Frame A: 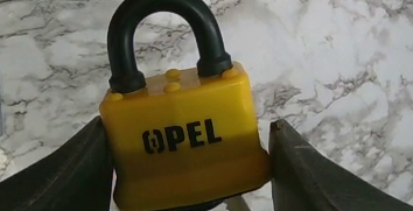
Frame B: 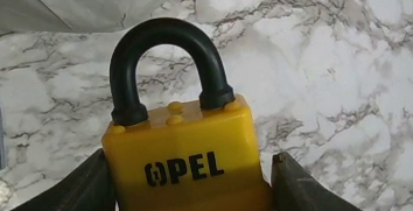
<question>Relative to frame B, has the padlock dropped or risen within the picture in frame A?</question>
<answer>risen</answer>
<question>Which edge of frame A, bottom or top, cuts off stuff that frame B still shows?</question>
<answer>top</answer>
